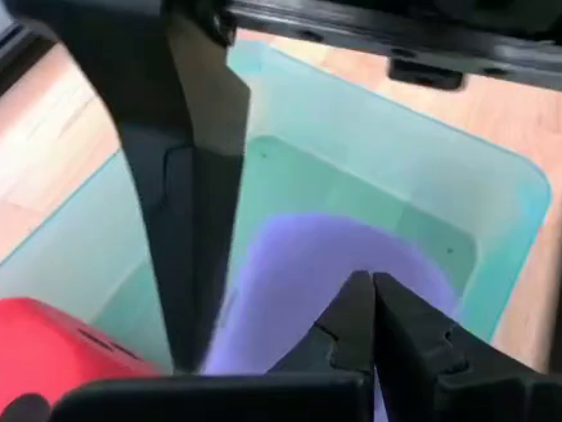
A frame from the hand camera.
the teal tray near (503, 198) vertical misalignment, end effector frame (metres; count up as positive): -0.022
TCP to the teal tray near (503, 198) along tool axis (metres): 0.146
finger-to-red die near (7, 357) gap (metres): 0.120
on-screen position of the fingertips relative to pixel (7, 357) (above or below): above
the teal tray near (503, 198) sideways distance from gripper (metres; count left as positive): -0.094
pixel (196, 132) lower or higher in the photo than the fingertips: higher
